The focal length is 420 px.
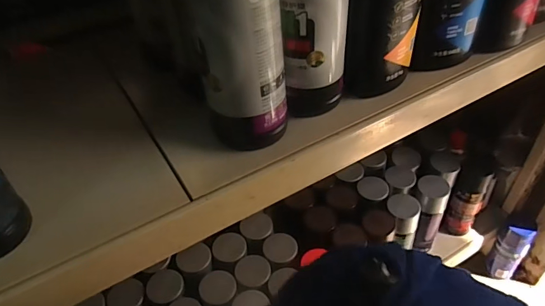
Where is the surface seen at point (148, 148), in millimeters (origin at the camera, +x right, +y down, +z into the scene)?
(-135, -5, 454)

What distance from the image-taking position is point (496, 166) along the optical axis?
0.913 meters

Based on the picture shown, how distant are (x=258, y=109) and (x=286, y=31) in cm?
8.1

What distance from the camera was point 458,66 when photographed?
1.712 ft

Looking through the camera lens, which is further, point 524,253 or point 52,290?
point 524,253

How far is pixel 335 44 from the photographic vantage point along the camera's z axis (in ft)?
1.436

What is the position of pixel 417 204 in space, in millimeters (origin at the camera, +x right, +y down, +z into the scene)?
(276, 99, 799)

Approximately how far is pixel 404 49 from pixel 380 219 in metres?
0.401

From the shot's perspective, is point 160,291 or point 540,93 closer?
point 160,291

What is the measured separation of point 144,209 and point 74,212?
6.5 cm

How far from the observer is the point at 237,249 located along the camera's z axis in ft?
2.479

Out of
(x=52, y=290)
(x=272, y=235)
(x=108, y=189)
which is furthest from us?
(x=272, y=235)

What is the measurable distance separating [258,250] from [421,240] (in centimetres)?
38.5

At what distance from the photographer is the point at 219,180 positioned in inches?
16.11

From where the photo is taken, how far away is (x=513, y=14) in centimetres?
51.5

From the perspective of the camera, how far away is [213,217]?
410 mm

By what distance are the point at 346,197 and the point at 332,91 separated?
386 millimetres

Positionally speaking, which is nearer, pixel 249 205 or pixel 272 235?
pixel 249 205

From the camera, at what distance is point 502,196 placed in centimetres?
96.3

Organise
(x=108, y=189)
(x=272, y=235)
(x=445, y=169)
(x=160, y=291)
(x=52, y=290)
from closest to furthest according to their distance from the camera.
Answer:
(x=52, y=290)
(x=108, y=189)
(x=160, y=291)
(x=272, y=235)
(x=445, y=169)

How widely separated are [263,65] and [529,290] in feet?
3.667

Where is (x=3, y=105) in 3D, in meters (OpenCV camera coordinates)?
(-0.409, -0.073, 0.636)

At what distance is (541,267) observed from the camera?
98.8cm
